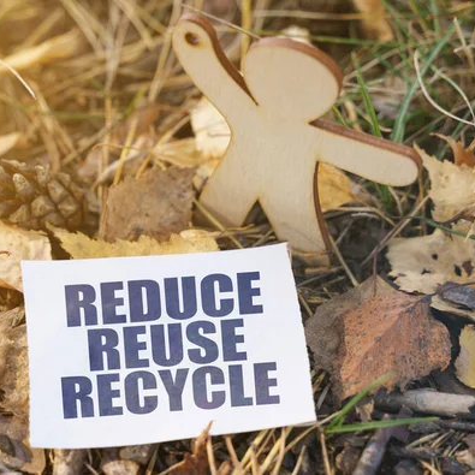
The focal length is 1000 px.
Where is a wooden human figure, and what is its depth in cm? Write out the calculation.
Location: (281, 134)
Endpoints: (188, 16), (327, 247)
Apparent span = √((327 − 188)² + (247 − 16)²) = 270 px
Real span ≈ 8.8 cm
Depth = focal length × real span ÷ apparent span = 1000 × 8.8 ÷ 270 = 32.6 cm
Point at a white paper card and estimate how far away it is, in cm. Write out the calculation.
Location: (162, 348)
Endpoints: (30, 357), (304, 338)
Apparent span = √((304 − 30)² + (357 − 338)²) = 275 px
Real span ≈ 8.9 cm
Depth = focal length × real span ÷ apparent span = 1000 × 8.9 ÷ 275 = 32.4 cm
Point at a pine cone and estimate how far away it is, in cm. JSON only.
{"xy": [29, 195], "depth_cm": 35.7}
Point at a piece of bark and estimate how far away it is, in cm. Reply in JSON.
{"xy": [431, 403], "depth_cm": 31.6}
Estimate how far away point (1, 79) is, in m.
0.435
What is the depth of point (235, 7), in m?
0.455
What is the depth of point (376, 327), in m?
0.320
